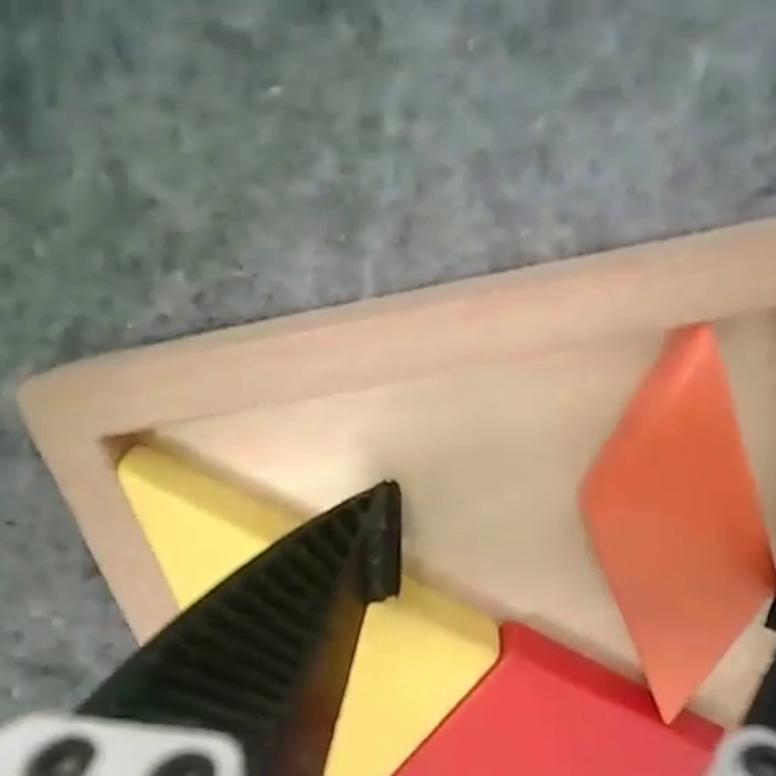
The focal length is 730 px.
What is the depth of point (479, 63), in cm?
10.5
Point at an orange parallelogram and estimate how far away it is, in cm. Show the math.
Pixel: (683, 500)
Opposite edges: (594, 547), (760, 503)
Size in the image = sqrt((760 - 594)^2 + (547 - 503)^2) = 172 px
Real size: about 3.0 cm
Depth = focal length * real size / size in the image = 730 * 3.0 / 172 = 12.7 cm
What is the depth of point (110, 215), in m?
0.12
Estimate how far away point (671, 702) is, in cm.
15.0
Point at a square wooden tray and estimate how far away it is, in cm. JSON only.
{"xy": [443, 332], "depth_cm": 11.8}
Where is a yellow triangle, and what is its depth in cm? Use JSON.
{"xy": [194, 534], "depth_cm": 13.1}
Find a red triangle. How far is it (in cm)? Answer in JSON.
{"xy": [558, 713], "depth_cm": 15.3}
